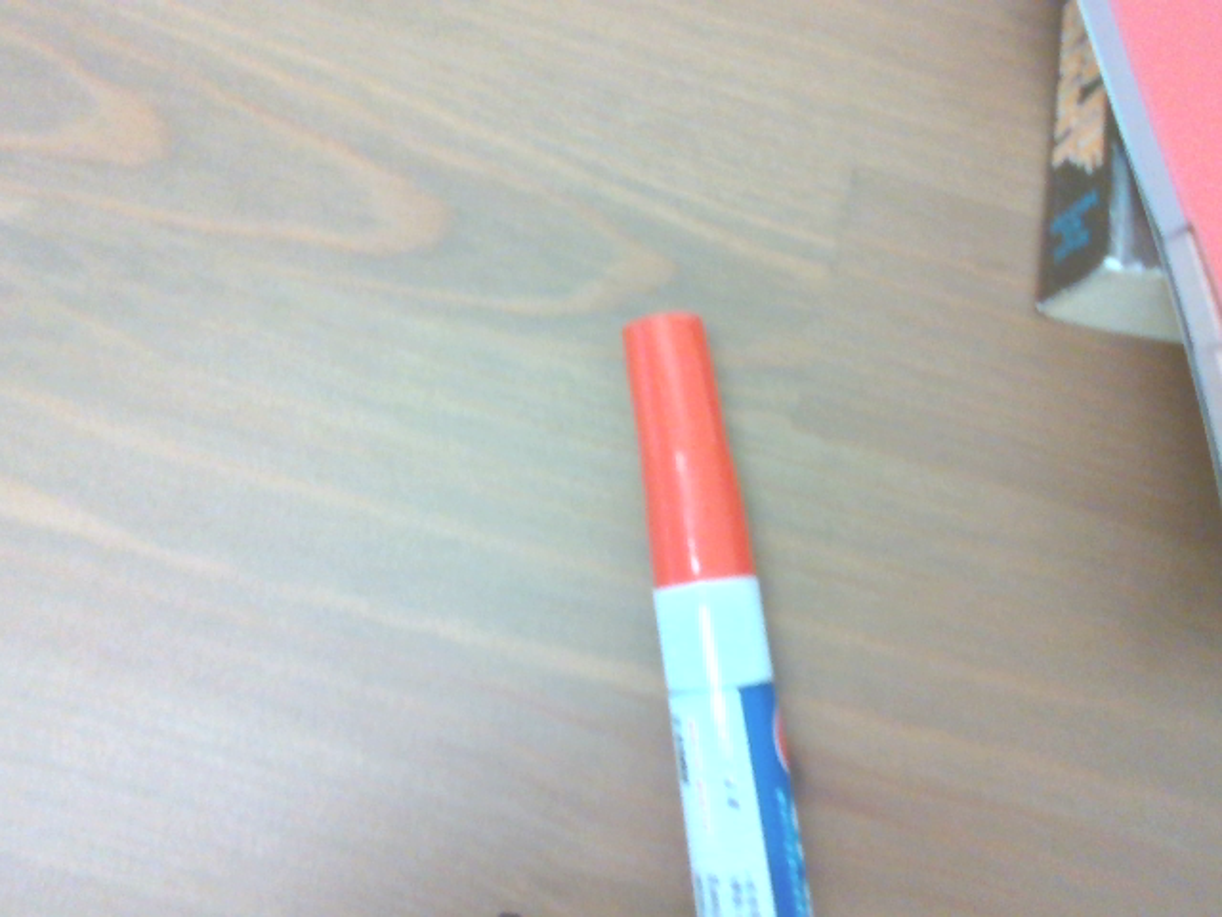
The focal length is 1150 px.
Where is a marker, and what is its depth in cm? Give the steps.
Location: (739, 812)
Opposite edges: (660, 627), (760, 610)
Apparent span = sqrt((760 - 660)**2 + (627 - 610)**2) = 101 px
Physical span ~ 1.5 cm
Distance = focal length * physical span / apparent span = 1150 * 1.5 / 101 = 17.1 cm
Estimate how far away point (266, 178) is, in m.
0.190
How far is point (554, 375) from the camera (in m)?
0.188
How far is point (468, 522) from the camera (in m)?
0.184
